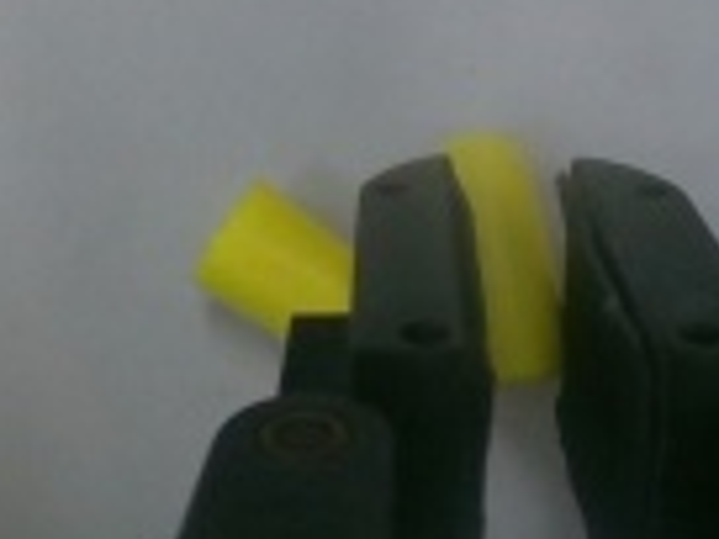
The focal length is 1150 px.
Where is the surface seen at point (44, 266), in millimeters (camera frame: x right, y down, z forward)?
(-35, -1, 130)

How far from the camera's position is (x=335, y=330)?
0.284 feet

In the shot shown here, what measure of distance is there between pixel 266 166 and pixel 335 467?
6.4 centimetres

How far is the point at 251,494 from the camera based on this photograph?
6.5cm

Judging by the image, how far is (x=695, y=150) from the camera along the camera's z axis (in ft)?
0.393

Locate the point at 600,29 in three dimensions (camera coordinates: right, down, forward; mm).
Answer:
(26, -26, 123)

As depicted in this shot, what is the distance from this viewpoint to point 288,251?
98mm

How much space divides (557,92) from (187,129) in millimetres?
41

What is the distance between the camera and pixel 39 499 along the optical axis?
127 millimetres

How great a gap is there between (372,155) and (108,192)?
0.098 feet

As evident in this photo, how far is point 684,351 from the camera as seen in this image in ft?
0.236

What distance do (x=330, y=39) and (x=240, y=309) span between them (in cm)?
3.2

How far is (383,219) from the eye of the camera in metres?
0.092

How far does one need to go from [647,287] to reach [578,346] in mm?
12

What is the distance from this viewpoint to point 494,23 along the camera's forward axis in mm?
125

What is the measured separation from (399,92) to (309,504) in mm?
70

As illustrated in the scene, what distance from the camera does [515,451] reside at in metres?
0.114

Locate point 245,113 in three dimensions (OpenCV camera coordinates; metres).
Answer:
(-0.012, -0.018, 0.128)
